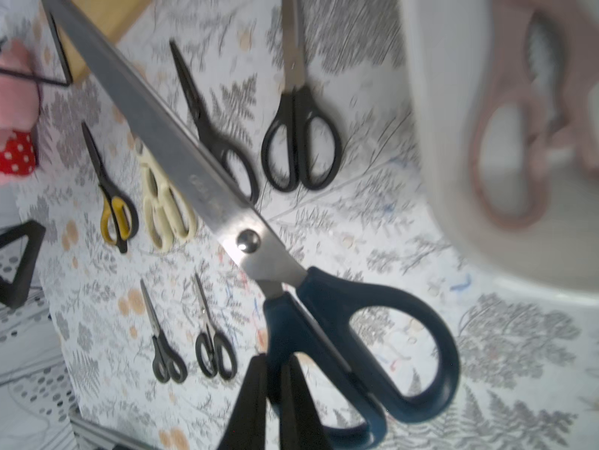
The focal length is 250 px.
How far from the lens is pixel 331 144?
0.642ft

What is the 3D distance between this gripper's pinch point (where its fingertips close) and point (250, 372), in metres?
0.017

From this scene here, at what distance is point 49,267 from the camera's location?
17.86 inches

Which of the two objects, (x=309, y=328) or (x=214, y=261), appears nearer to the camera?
(x=309, y=328)

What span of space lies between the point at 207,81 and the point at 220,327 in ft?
0.792

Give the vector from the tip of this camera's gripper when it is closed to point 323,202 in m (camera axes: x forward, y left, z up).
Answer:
(0.111, -0.028, 0.067)

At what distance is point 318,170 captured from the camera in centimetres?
20.3

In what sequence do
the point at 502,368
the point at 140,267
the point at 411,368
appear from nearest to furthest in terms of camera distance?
the point at 502,368 < the point at 411,368 < the point at 140,267

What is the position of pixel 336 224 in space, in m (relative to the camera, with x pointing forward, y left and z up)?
(0.205, -0.028, 0.000)

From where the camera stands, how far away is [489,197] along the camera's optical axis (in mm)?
163

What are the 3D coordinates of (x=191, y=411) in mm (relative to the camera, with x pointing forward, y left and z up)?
(331, 149, -239)

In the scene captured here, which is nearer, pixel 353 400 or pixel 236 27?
pixel 353 400

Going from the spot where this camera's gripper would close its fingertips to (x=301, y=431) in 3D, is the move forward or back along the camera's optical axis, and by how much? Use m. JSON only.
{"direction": "back", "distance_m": 0.034}

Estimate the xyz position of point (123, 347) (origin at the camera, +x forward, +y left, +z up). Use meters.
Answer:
(0.381, 0.288, -0.186)

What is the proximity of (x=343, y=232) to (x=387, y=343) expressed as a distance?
8.7 cm

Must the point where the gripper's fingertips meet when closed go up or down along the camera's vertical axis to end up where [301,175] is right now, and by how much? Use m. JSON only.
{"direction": "up", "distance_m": 0.087}

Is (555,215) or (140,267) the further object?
(140,267)

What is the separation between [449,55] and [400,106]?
0.034 metres

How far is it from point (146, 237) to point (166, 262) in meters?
0.044

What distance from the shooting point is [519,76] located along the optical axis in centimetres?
14.8

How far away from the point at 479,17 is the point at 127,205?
0.366 metres

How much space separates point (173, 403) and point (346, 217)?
36.1 centimetres

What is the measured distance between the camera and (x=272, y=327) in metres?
0.085

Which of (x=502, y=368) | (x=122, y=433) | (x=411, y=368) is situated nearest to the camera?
(x=502, y=368)

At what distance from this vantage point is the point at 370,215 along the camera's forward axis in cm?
19.3

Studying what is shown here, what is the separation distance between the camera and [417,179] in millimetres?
176

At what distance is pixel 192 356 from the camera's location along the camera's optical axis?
1.020 ft
